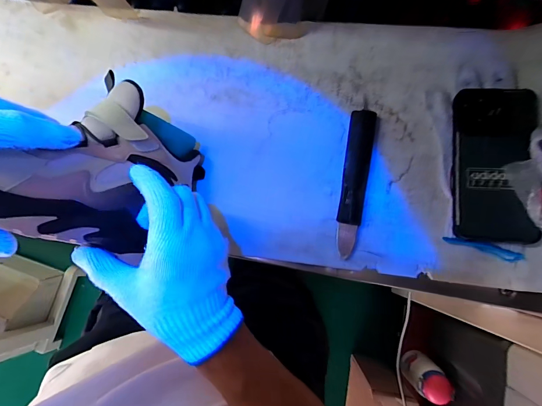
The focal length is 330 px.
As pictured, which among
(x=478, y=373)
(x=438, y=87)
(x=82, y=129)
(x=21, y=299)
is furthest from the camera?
(x=21, y=299)

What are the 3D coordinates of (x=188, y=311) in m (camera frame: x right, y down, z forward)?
(-0.070, 0.092, 0.273)

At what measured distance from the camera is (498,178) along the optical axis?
13.75 inches

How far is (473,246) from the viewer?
366mm

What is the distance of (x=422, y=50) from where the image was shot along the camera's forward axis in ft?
1.278

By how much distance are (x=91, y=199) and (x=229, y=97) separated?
0.213 metres

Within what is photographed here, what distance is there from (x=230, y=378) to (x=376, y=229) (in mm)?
219

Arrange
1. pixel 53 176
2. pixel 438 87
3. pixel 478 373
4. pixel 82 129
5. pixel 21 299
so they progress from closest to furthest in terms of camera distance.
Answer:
pixel 53 176, pixel 82 129, pixel 438 87, pixel 478 373, pixel 21 299

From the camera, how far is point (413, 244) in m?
0.373

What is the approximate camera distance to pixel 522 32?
37.7cm

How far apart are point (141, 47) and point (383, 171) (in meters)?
0.344

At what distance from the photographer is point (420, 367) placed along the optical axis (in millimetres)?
817

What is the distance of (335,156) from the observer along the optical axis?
1.268 ft

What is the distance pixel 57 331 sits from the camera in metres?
1.041

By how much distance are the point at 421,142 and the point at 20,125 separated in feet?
1.252

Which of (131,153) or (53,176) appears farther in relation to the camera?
(131,153)

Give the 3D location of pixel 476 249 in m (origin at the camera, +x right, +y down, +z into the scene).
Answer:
(0.223, 0.051, 0.364)

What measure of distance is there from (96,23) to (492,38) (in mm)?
493

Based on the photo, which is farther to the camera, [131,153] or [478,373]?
[478,373]

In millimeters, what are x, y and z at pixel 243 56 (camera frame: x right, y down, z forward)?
(-35, -184, 408)

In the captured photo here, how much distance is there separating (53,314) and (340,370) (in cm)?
94.3

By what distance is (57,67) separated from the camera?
1.387ft

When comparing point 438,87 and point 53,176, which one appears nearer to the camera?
point 53,176
